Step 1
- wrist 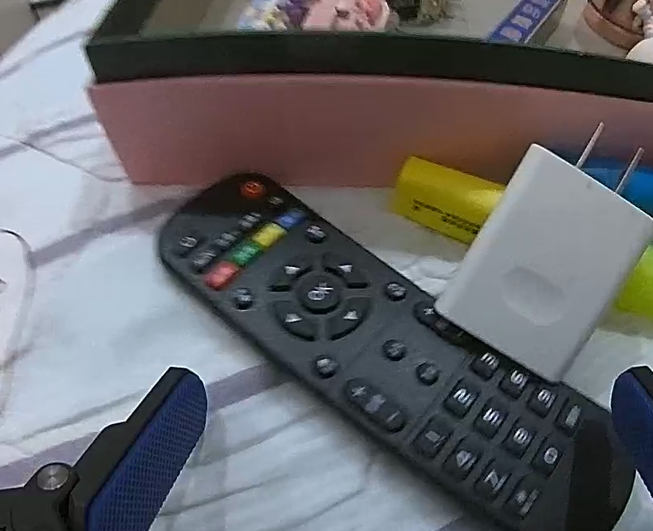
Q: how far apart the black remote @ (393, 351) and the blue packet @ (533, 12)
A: approximately 6.2 in
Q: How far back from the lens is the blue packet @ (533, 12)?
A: approximately 7.0 in
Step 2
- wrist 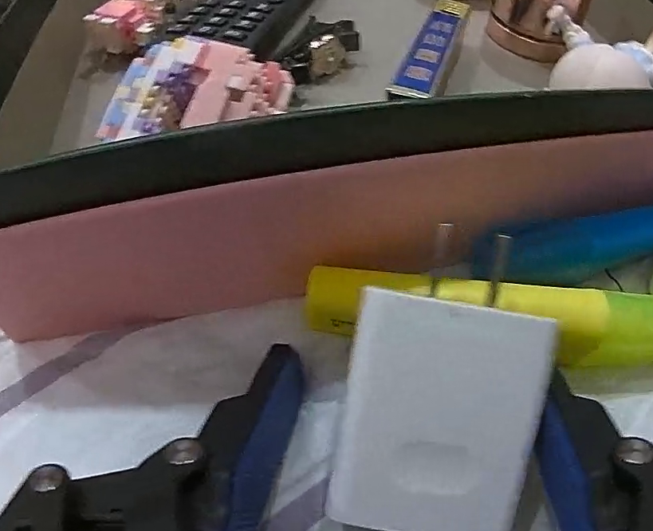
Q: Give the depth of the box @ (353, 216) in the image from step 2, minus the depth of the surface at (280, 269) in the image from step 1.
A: -0.9 in
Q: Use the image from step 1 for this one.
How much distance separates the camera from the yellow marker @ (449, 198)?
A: approximately 5.6 in
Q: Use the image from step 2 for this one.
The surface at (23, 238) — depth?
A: approximately 3.7 in
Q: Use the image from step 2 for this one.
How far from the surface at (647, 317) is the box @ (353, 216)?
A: approximately 3.2 in
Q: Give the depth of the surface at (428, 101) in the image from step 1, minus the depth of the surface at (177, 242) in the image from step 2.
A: 0.9 in
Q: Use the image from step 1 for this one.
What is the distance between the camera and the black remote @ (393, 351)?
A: approximately 4.8 in
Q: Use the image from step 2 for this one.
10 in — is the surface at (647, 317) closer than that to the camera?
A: yep
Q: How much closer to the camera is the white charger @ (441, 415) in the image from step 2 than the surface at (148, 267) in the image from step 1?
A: 2.3 in
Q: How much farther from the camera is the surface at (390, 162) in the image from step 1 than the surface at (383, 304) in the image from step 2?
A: 2.2 in
